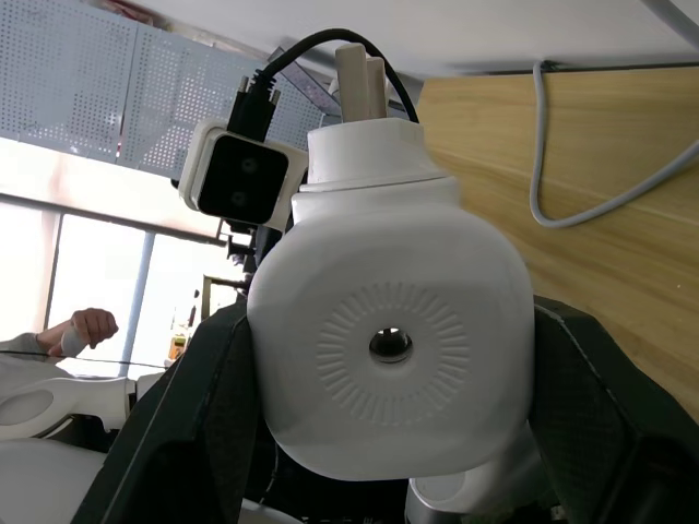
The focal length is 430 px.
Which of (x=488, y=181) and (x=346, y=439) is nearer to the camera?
(x=346, y=439)

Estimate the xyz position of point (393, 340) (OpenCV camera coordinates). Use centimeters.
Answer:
(0.9, 1.6, 8.7)

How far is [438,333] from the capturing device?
0.271ft

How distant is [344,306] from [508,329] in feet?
0.10

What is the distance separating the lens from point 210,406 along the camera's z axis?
62mm

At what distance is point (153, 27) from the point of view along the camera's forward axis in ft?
4.14

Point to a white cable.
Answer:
(538,142)

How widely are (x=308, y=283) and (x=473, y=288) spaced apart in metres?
0.03

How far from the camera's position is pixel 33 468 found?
0.27 m

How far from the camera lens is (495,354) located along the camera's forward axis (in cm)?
8.2

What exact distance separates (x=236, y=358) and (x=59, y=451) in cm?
29.6

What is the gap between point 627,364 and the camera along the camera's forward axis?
66 millimetres

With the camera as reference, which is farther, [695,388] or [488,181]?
[488,181]

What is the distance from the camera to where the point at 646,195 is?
303 millimetres

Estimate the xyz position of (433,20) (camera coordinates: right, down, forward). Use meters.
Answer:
(0.091, -0.262, 0.459)

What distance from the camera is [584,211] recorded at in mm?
349

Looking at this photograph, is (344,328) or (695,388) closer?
(344,328)
